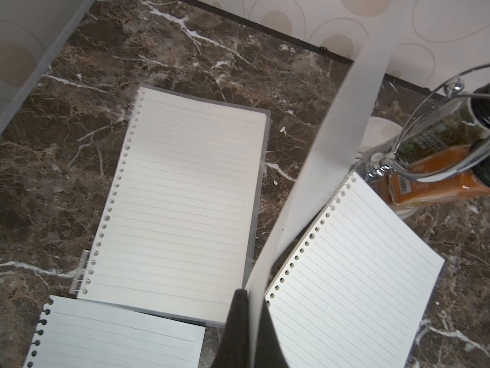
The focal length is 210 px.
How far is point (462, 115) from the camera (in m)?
0.195
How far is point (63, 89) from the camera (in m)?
0.286
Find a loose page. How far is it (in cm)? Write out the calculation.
Position in the image: (114, 337)
Edge pixels: (35, 331), (204, 331)
Apparent size = 204 − 35 = 169 px
True size ≈ 18.0 cm
Distance = focal length × true size / apparent size = 210 × 18.0 / 169 = 22.4 cm
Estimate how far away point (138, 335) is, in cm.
22.4
